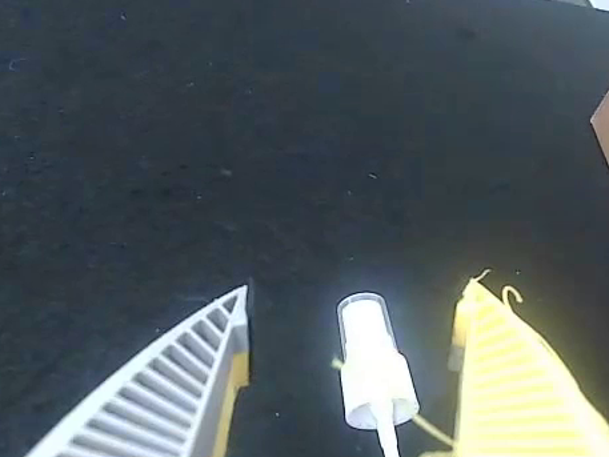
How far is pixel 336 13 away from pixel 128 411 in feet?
1.070

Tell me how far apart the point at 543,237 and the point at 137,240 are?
0.178 m

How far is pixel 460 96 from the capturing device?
0.339 meters

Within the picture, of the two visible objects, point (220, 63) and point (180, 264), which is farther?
point (220, 63)

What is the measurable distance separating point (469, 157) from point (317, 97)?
84mm

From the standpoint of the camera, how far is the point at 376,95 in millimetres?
326

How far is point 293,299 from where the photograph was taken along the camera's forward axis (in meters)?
0.231

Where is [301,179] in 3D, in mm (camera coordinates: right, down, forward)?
(-1, -22, 274)

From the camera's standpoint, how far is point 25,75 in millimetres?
286

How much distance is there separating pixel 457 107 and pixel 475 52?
0.205 feet

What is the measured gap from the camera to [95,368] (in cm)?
20.0

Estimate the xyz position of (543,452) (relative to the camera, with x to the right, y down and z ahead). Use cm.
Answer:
(3.4, 3.2, 8.6)

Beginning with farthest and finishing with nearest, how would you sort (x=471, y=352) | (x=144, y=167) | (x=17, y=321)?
(x=144, y=167) → (x=17, y=321) → (x=471, y=352)

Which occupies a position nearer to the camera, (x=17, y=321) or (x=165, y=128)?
(x=17, y=321)

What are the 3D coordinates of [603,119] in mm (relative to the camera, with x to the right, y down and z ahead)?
(167, -61, 332)

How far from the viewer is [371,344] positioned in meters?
0.199

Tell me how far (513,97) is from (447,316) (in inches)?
6.68

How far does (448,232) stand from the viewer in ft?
0.879

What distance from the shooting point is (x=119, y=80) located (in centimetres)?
29.5

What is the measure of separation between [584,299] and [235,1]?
253 mm

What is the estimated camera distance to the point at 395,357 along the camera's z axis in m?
0.198

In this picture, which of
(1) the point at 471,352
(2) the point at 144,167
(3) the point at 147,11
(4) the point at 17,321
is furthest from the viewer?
(3) the point at 147,11

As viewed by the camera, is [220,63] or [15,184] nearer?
[15,184]
